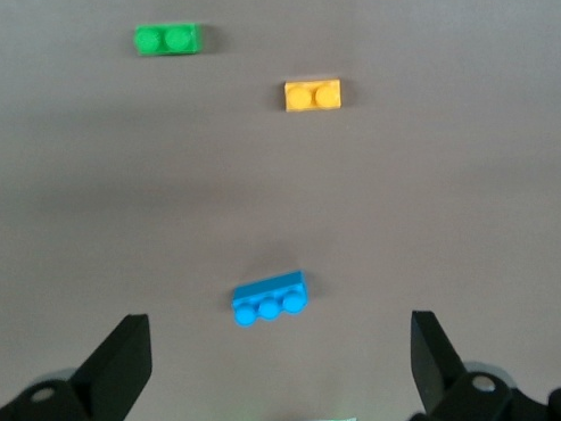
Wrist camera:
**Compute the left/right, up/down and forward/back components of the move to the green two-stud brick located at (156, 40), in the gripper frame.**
left by 153 millimeters; up by 155 millimeters; forward by 315 millimeters

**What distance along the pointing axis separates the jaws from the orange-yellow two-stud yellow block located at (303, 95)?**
340 millimeters

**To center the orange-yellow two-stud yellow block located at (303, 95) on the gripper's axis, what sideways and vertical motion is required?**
right by 1 millimeter, up by 99 millimeters

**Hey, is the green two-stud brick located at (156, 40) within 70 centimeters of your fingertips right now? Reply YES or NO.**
YES

